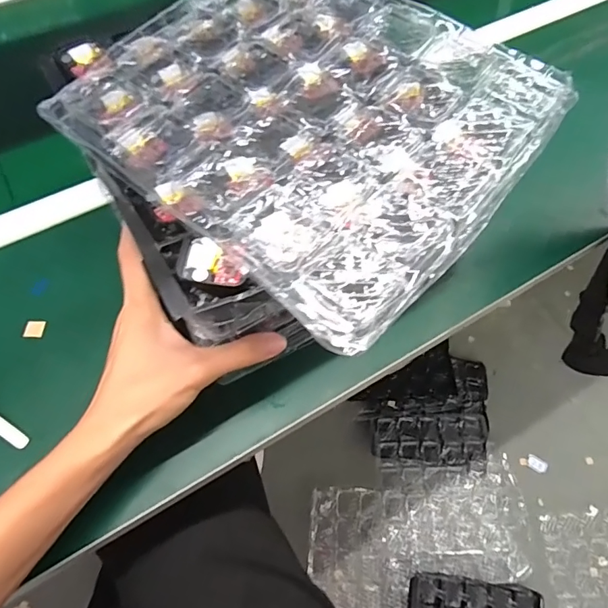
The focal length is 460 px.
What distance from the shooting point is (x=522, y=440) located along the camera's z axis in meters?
1.038

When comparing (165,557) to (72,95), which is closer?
(72,95)

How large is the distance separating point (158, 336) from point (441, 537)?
0.860m

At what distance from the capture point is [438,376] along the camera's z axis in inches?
43.06

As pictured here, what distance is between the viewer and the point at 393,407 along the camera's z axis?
107.7 centimetres

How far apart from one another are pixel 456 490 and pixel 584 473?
299mm

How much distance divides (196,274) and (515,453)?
996 mm

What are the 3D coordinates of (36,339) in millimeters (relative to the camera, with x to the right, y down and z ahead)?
(-236, 31, 423)

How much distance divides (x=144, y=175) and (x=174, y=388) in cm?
14.4

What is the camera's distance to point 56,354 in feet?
1.378

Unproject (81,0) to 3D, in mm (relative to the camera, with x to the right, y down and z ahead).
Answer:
(-359, -491, 765)

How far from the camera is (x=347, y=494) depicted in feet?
3.295

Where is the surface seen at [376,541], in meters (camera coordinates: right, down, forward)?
(0.152, 0.492, 0.956)

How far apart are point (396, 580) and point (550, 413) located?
19.59 inches

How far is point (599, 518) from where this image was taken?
96.0cm

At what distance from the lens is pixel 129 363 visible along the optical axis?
0.326m

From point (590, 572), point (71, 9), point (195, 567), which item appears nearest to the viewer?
point (195, 567)

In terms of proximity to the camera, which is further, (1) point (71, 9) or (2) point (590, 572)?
(2) point (590, 572)

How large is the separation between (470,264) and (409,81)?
219 mm

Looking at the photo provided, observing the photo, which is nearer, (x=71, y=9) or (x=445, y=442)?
(x=71, y=9)

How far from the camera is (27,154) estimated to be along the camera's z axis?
52.8cm

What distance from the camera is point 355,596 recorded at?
0.928 m

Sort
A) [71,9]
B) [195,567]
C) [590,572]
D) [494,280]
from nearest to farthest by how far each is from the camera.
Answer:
[195,567], [494,280], [71,9], [590,572]
